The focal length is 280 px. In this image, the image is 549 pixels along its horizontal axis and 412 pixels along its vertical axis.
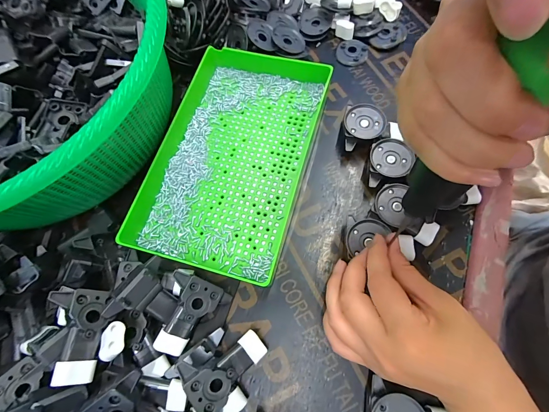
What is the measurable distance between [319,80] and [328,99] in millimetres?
27

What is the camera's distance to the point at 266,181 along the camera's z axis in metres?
0.30

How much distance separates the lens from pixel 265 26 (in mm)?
354

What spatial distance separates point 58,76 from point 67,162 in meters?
0.12

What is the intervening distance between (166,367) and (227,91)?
0.30m

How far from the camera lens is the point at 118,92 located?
0.21 meters

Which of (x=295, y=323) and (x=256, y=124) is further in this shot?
(x=256, y=124)

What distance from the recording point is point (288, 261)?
10.92 inches

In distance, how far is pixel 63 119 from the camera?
0.27 meters

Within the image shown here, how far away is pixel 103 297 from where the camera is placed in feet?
0.76

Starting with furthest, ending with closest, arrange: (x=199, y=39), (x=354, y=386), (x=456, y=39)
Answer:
(x=199, y=39)
(x=354, y=386)
(x=456, y=39)

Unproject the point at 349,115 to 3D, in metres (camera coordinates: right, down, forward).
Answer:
(0.080, -0.096, 0.301)

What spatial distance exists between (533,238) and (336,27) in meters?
0.35

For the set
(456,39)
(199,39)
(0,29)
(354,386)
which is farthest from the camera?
(199,39)

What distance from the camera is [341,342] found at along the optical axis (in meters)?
0.20

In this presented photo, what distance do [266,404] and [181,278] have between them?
130 mm

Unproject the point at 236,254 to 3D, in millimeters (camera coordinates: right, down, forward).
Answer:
(-36, 47, 272)

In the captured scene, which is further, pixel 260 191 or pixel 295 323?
pixel 260 191

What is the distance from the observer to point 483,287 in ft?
0.79

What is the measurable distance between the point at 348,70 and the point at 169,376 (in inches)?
15.05

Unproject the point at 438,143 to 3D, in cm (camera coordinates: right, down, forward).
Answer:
(6.9, -2.6, 11.7)

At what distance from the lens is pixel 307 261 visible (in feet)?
0.91

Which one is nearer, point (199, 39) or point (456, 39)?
point (456, 39)
